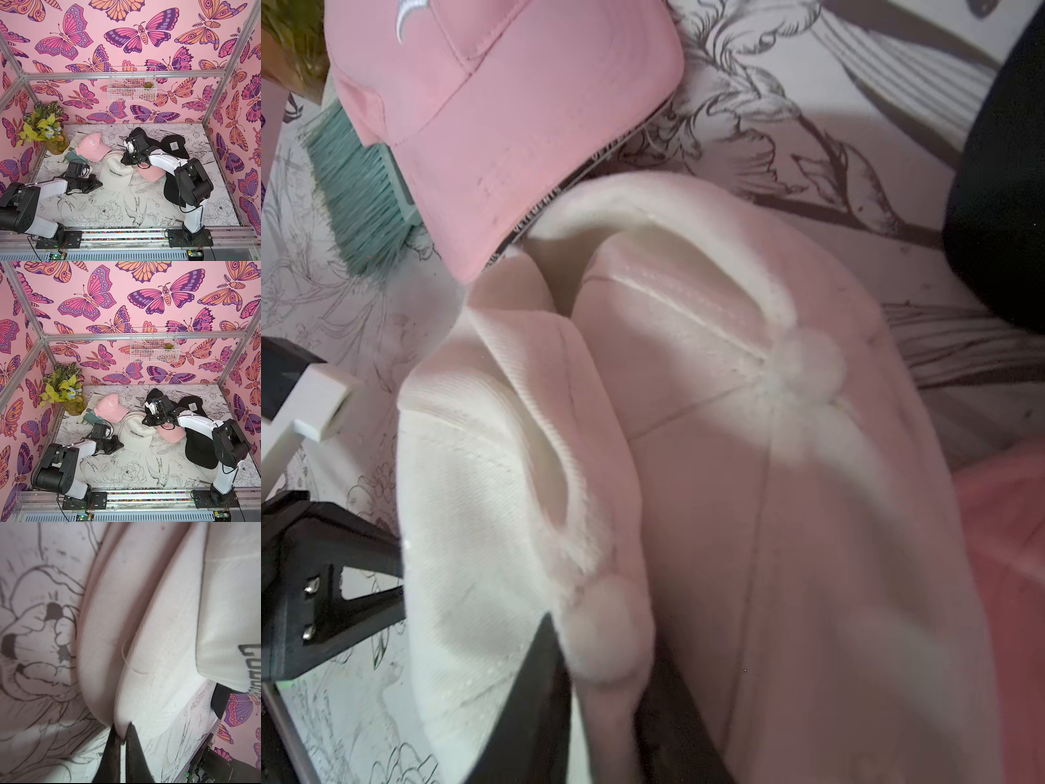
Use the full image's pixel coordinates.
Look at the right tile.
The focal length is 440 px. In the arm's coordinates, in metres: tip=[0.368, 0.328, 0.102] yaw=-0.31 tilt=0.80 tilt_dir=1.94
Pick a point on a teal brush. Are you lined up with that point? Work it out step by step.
Teal brush: at (359, 184)
Spot straight below the gripper: (727, 552)
Offset right in the picture ≈ -0.234 m
Offset up in the picture ≈ 0.200 m
Picture right, in the arm's axes = (cos(yaw), sin(yaw)) = (cos(-0.31), sin(-0.31)) = (0.952, -0.305)
Picture up, in the arm's axes = (-sin(yaw), cos(yaw)) = (0.305, 0.952)
Move = offset right × picture right + offset up × picture up = -0.234 × (0.952, -0.305) + 0.200 × (0.305, 0.952) = (-0.162, 0.262) m
Goal = tip + move = (0.368, 0.328) + (-0.162, 0.262) = (0.206, 0.590) m
Distance to move = √((-0.162)² + 0.262²) = 0.308 m
Lined up (within 0.02 m)? 0.308 ≥ 0.02, so no
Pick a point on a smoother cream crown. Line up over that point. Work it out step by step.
Smoother cream crown: at (794, 508)
Spot straight below the gripper: (727, 552)
Offset right in the picture ≈ 0.038 m
Offset up in the picture ≈ 0.027 m
Picture right, in the arm's axes = (cos(yaw), sin(yaw)) = (cos(-0.31), sin(-0.31)) = (0.952, -0.305)
Picture up, in the arm's axes = (-sin(yaw), cos(yaw)) = (0.305, 0.952)
Move = offset right × picture right + offset up × picture up = 0.038 × (0.952, -0.305) + 0.027 × (0.305, 0.952) = (0.044, 0.014) m
Goal = tip + move = (0.368, 0.328) + (0.044, 0.014) = (0.412, 0.342) m
Distance to move = √(0.044² + 0.014²) = 0.046 m
Lined up before the move (within 0.02 m)? 0.046 ≥ 0.02, so no
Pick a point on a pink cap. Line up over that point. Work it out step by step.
Pink cap: at (510, 115)
Spot straight below the gripper: (727, 552)
Offset right in the picture ≈ -0.071 m
Offset up in the picture ≈ 0.167 m
Picture right, in the arm's axes = (cos(yaw), sin(yaw)) = (cos(-0.31), sin(-0.31)) = (0.952, -0.305)
Picture up, in the arm's axes = (-sin(yaw), cos(yaw)) = (0.305, 0.952)
Move = offset right × picture right + offset up × picture up = -0.071 × (0.952, -0.305) + 0.167 × (0.305, 0.952) = (-0.017, 0.181) m
Goal = tip + move = (0.368, 0.328) + (-0.017, 0.181) = (0.351, 0.509) m
Distance to move = √((-0.017)² + 0.181²) = 0.182 m
Lined up before the move (within 0.02 m)? 0.182 ≥ 0.02, so no
